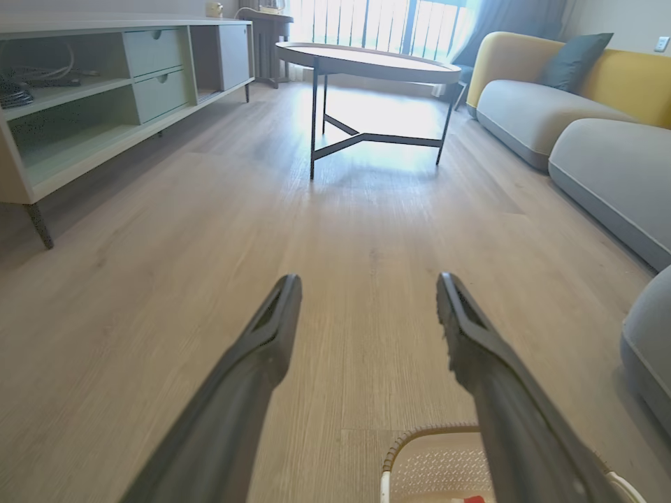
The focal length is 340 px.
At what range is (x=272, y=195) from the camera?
132.0cm

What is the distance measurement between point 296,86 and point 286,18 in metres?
0.529

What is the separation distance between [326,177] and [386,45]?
2.602 meters

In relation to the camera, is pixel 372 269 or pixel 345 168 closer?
pixel 372 269

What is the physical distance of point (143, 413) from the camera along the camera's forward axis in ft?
2.041

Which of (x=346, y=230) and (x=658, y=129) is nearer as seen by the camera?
(x=346, y=230)

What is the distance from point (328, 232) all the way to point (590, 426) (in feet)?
2.711

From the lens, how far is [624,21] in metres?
2.133

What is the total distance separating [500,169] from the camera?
1.732 metres

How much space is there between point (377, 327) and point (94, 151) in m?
0.979

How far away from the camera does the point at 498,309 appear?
847mm

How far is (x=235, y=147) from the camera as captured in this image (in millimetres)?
1717

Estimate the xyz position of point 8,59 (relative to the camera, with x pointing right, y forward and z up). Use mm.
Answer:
(-943, 1028, 555)

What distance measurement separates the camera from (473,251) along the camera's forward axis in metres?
1.066

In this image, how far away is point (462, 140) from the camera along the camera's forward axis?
2110mm

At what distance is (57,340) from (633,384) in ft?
3.837

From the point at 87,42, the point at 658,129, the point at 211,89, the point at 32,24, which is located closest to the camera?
the point at 32,24

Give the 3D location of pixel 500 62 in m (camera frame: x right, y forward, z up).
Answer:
(1.254, 2.428, 1.451)

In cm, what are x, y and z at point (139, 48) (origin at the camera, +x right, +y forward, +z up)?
(-66.5, 120.4, 69.2)

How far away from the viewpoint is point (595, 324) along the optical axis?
810 mm

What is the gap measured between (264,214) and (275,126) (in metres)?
1.064

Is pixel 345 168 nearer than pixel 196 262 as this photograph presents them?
No

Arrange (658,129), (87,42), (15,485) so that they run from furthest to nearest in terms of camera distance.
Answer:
(658,129)
(87,42)
(15,485)
